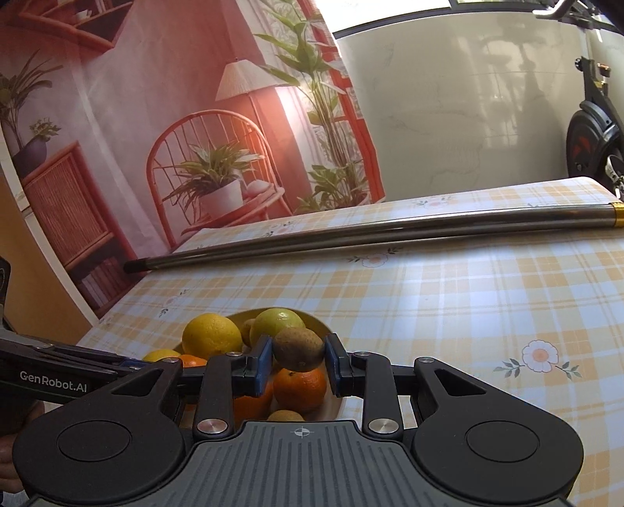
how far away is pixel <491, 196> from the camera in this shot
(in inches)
14.3 inches
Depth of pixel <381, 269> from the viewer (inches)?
12.3 inches
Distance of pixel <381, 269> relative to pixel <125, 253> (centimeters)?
70.7 centimeters
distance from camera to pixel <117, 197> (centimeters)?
66.5 centimeters
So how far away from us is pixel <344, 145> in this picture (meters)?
1.065 meters
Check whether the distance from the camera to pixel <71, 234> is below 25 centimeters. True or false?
false
